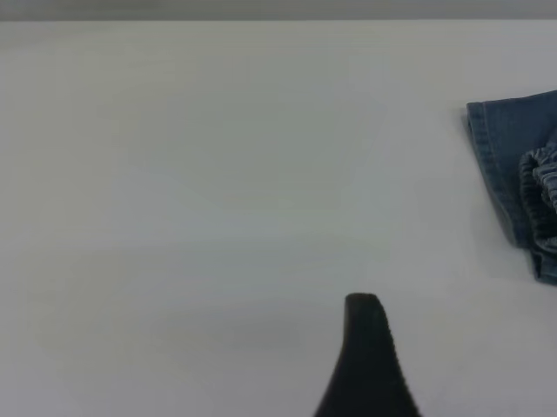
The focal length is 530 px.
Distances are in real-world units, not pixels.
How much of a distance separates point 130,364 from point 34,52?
408mm

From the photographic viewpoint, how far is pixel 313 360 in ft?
1.36

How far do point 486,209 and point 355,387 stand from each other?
451 mm

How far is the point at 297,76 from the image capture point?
60.4 centimetres

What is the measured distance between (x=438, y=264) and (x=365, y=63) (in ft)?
0.88

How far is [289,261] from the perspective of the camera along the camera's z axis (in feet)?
1.54

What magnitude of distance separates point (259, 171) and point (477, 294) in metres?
0.23

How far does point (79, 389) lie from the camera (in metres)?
0.40

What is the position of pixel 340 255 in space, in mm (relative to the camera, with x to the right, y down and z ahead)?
(51, 36, 473)

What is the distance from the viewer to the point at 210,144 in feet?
1.78

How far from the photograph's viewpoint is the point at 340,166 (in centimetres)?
53.1

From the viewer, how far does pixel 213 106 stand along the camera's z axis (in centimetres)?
57.6

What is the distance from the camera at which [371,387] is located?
0.09 metres

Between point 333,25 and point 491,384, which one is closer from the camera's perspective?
point 491,384

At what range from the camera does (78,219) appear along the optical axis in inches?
19.21

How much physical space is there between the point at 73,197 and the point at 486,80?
0.46 metres

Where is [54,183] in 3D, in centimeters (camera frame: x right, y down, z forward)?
(-21.7, -3.0, 51.1)

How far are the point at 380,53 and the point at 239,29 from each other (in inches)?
6.81

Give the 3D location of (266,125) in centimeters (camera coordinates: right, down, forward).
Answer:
(-1.7, -9.5, 56.0)

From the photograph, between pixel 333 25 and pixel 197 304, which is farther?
pixel 333 25
